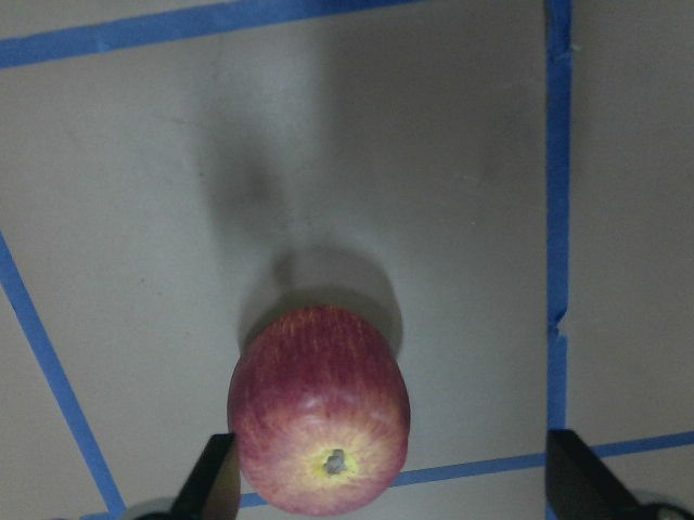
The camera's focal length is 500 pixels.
The red apple — depth? If it isn't there, say "missing".
~18.0 cm

